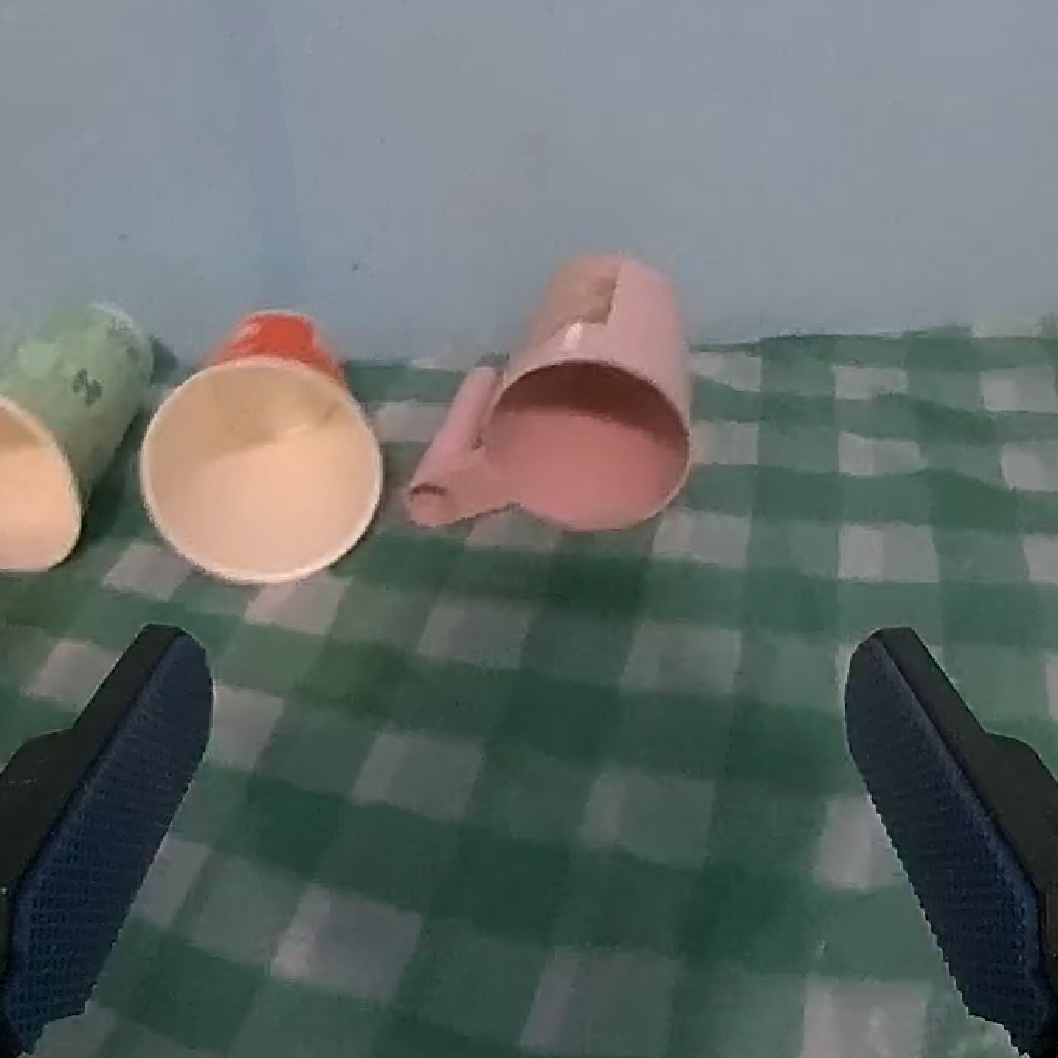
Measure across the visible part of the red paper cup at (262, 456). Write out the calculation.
Actual size ≈ 8.9 cm
Edge pixels: (184, 378), (353, 547)
Size in the image = √((353 − 184)² + (547 − 378)²) = 239 px
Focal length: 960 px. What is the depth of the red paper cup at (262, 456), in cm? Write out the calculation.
Depth = focal length × actual size / size in the image = 960 × 8.9 / 239 = 35.7 cm
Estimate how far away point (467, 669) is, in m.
0.305
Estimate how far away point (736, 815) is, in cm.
24.4
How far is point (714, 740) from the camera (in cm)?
26.7
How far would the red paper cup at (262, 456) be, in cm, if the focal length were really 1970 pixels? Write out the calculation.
Depth = focal length × actual size / size in the image = 1970 × 8.9 / 239 = 73.4 cm
